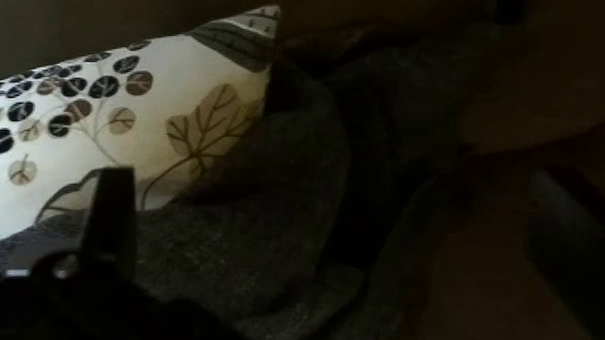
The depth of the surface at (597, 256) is 14.4 centimetres.
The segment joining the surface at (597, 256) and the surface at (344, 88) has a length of 49.8 centimetres.
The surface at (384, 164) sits 65.4 centimetres from the camera.
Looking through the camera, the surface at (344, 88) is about 63.4 centimetres away.
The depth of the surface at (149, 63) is 54.3 centimetres.
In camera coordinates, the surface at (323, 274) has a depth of 59.3 centimetres.
